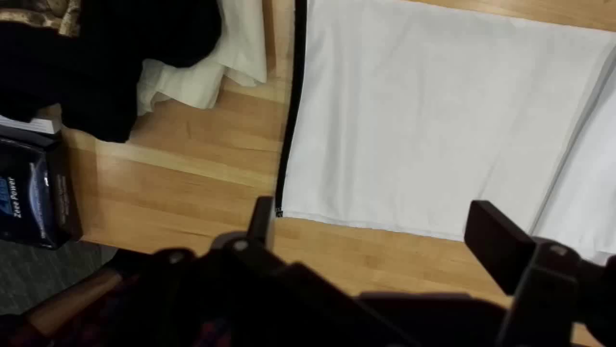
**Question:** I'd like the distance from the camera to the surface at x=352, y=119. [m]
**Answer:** ~0.440 meters

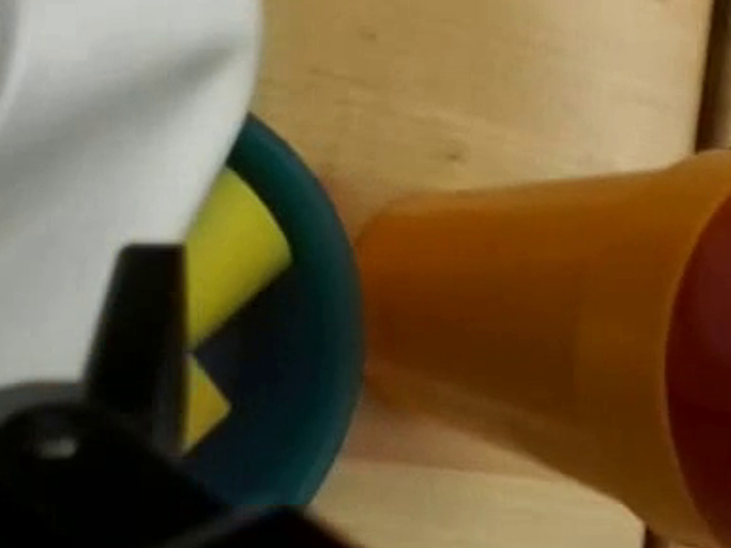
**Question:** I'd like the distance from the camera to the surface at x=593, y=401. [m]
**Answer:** ~0.284 meters

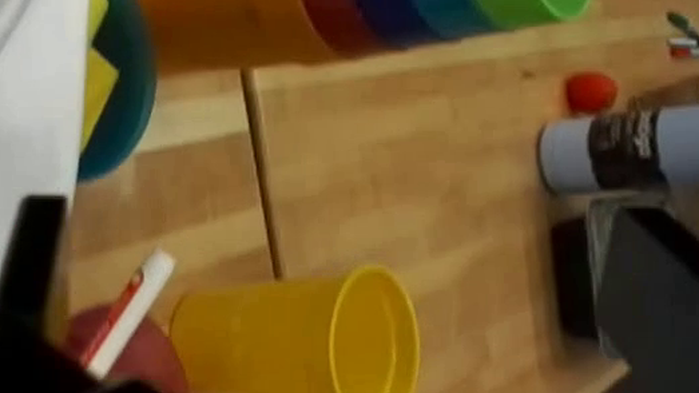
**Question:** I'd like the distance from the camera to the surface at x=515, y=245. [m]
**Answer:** ~0.946 meters

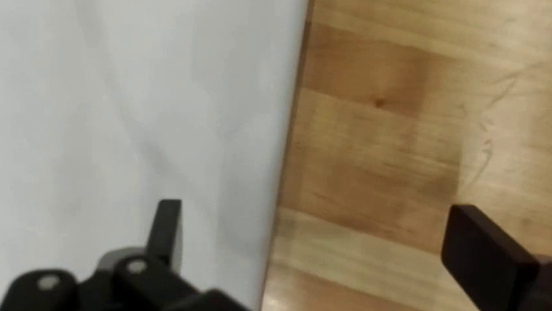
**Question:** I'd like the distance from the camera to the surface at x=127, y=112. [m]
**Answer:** ~0.209 meters

